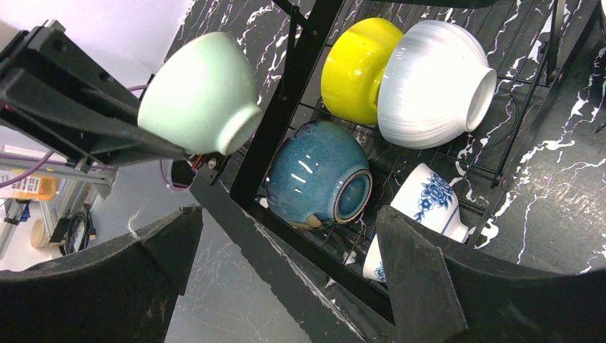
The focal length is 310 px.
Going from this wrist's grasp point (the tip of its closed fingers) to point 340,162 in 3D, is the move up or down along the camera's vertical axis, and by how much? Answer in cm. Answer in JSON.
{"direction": "up", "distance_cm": 2.9}

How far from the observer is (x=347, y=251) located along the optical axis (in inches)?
15.20

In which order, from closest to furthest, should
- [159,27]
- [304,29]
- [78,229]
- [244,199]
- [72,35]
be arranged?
1. [304,29]
2. [244,199]
3. [72,35]
4. [159,27]
5. [78,229]

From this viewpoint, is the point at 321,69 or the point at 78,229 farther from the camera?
the point at 78,229

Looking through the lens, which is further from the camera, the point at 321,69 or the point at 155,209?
the point at 155,209

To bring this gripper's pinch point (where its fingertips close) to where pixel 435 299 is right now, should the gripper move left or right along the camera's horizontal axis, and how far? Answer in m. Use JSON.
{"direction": "right", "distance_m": 0.044}

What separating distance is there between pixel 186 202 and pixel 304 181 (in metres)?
0.381

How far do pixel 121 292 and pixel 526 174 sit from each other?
33.7 centimetres

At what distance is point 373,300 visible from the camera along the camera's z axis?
0.993ft

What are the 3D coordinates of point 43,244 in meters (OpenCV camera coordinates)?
(-0.892, 0.241, 1.052)

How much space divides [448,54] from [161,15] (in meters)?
0.693

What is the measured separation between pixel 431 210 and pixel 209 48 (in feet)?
0.696

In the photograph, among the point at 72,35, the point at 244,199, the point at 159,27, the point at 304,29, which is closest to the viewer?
the point at 304,29

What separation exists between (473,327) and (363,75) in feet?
0.850

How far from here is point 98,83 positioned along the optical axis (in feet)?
0.763

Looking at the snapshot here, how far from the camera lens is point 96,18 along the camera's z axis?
63.1 centimetres

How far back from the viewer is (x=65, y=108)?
216 millimetres

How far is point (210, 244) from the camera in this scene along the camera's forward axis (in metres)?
0.534

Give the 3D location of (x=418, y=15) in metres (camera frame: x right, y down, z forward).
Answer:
(0.145, -0.201, 0.387)

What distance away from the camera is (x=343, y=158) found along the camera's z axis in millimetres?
297

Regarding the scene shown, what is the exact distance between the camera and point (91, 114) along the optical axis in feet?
0.746

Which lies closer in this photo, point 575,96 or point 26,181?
point 575,96

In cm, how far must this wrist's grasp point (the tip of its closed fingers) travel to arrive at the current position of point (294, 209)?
15.6

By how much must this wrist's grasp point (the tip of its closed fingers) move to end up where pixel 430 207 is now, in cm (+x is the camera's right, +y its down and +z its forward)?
(10.5, 0.8, 8.8)

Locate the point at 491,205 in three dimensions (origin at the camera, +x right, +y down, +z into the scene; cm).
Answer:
(16.7, 2.7, 27.3)

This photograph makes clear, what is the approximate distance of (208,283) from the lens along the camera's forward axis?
0.520 meters

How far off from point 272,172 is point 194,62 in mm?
122
